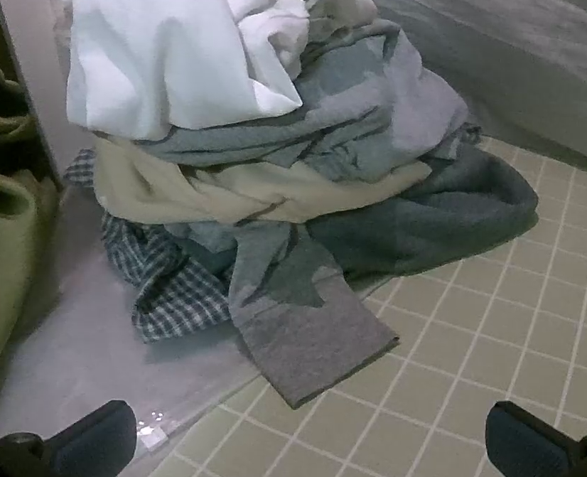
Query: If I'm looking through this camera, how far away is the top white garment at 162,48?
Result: 29.0 cm.
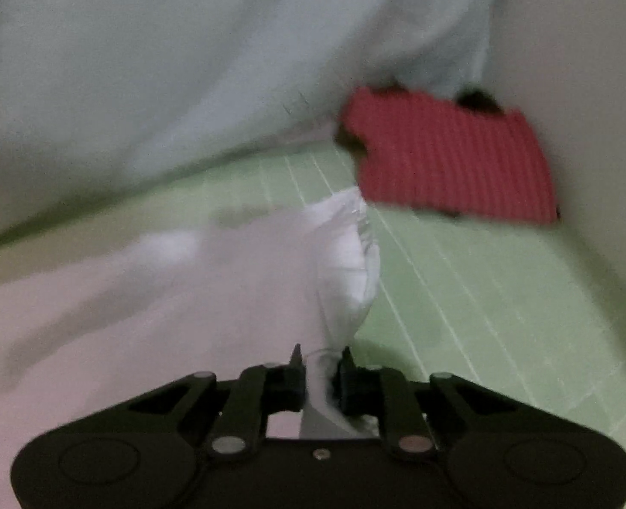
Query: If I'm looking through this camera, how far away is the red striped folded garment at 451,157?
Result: 35.3 cm.
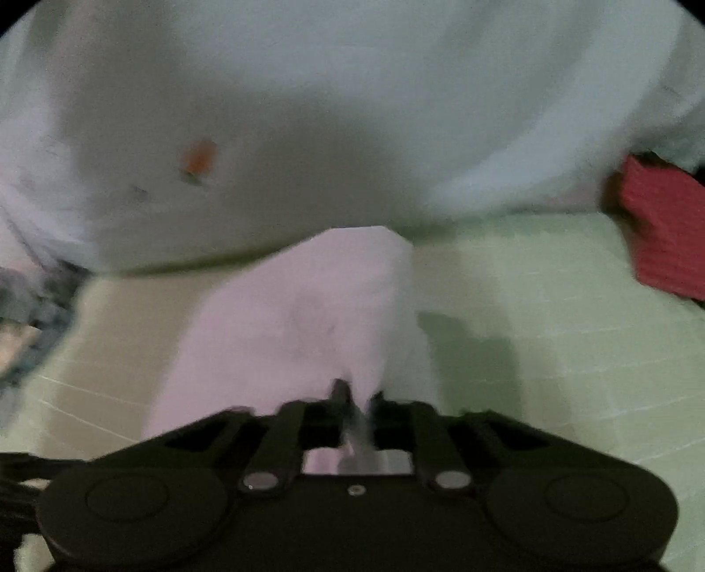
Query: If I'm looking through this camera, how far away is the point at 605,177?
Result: 33.5 cm.
